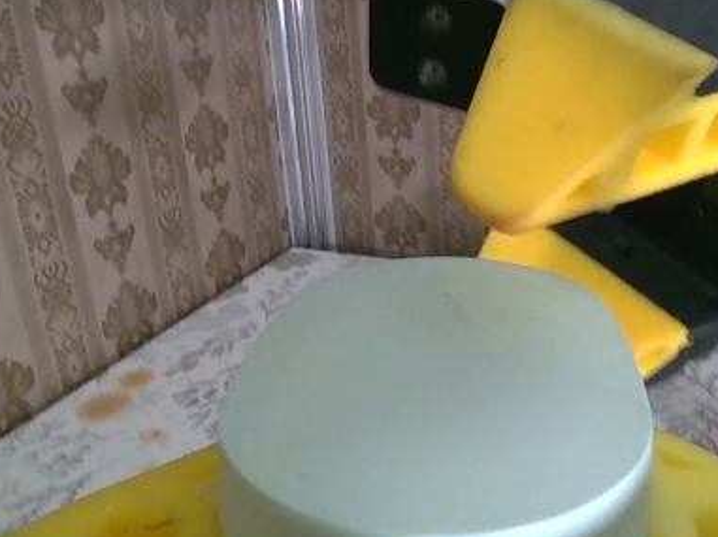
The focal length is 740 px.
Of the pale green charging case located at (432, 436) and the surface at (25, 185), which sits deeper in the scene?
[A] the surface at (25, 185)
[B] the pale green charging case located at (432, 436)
A
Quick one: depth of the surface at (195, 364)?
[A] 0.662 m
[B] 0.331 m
A
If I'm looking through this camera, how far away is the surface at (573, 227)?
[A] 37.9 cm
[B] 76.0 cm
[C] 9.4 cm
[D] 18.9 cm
D
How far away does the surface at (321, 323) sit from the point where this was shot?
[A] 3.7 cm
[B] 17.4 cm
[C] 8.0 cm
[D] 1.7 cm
C
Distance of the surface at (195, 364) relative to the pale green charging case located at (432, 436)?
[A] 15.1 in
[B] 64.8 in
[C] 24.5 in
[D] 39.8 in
C
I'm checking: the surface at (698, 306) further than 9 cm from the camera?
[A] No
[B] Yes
B
